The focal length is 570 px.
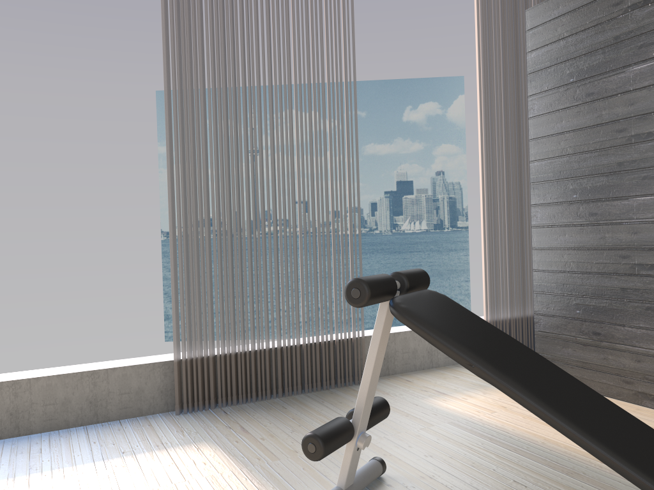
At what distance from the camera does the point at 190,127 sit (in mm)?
2861

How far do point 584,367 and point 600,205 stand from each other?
0.86 metres

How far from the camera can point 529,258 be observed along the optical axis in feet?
12.8

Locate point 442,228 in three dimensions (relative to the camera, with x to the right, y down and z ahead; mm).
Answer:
(6560, -963, 32231)

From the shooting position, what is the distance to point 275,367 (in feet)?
10.2

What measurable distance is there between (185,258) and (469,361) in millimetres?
1799

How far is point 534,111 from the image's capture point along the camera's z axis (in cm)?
325

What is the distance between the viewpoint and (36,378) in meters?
2.61

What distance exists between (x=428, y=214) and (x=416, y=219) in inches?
29.9

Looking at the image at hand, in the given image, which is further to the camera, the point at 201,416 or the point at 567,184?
the point at 567,184

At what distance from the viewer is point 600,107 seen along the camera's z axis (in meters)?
2.87

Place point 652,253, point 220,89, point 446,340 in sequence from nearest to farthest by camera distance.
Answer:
point 446,340 < point 652,253 < point 220,89

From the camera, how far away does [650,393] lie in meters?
2.68

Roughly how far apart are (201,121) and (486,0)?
7.10 ft

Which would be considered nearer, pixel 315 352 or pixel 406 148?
pixel 315 352

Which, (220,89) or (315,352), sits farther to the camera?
(315,352)

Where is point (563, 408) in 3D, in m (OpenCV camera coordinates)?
(0.56, 0.39, 1.35)

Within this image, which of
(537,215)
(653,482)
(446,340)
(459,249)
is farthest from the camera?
(459,249)

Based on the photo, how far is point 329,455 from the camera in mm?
2235

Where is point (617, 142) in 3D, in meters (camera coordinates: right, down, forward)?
(1.43, -0.50, 2.79)

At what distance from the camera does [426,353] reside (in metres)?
3.61

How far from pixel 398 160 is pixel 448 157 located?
285cm

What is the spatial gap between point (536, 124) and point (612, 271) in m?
0.94
